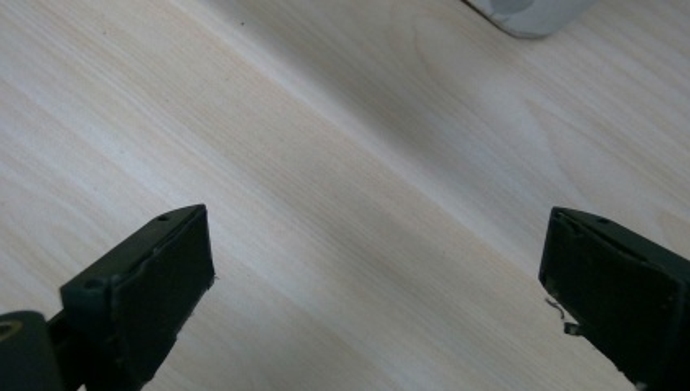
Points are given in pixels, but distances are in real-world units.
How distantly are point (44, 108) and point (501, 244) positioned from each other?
236 millimetres

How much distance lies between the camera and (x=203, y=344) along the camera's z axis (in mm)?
173

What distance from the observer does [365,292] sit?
0.573ft

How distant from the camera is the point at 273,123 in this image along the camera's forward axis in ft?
0.58

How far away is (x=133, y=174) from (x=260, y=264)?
77 mm

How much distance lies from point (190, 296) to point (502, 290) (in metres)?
0.15

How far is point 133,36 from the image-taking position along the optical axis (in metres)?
0.18

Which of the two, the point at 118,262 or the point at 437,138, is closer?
the point at 118,262

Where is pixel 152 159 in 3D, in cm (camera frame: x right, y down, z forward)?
(-9.5, -1.8, 17.5)

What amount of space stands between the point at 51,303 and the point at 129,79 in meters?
0.12

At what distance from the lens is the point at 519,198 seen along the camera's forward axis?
0.579 feet

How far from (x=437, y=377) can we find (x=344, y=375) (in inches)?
1.80

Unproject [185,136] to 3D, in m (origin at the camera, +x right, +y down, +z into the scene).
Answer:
(-0.079, -0.029, 0.175)

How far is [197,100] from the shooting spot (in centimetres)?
17.6

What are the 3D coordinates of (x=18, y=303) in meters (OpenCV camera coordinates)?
(-0.159, 0.053, 0.172)

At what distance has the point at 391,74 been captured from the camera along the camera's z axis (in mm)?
177

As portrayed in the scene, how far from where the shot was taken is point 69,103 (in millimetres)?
175

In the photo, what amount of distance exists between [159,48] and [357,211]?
12.8 centimetres

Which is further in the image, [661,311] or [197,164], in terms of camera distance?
[197,164]

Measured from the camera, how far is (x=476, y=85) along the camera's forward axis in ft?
0.58

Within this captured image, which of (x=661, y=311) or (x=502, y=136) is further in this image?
(x=502, y=136)
